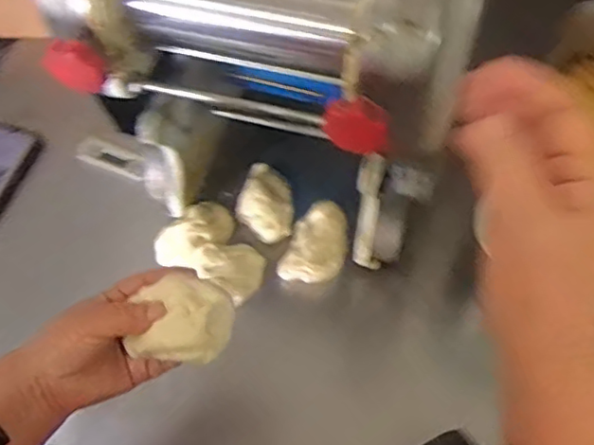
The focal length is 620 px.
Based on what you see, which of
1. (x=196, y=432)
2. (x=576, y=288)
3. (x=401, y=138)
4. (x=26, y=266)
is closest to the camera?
(x=576, y=288)

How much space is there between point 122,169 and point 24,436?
1.340ft

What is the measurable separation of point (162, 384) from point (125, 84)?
44.3cm

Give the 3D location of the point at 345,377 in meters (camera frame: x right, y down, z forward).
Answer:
(0.066, 0.212, 0.852)

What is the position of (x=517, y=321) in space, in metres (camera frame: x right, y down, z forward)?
(0.093, 0.042, 0.264)

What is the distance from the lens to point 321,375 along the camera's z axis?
854mm

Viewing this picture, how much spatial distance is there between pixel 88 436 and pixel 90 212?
0.28 meters

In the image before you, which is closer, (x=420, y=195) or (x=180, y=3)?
(x=180, y=3)

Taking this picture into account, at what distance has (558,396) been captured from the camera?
0.861 ft

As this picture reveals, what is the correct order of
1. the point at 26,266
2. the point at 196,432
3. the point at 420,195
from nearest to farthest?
the point at 420,195, the point at 26,266, the point at 196,432

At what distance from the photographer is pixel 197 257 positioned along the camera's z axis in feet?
2.23

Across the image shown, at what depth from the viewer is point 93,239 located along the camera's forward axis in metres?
0.77

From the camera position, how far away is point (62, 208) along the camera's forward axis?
0.76 m

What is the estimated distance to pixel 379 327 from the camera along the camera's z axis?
2.796 feet

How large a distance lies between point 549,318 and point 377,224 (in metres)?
0.36

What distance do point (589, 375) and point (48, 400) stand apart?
1.123 feet

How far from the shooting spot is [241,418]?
0.84m

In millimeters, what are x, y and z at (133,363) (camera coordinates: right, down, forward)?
(-122, 105, 464)

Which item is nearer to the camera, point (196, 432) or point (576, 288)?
point (576, 288)

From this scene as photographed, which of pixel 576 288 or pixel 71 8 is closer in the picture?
pixel 576 288

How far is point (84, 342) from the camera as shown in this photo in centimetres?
42.6

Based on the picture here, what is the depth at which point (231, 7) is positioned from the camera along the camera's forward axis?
18.05 inches

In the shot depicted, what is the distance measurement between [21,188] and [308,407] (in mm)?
467
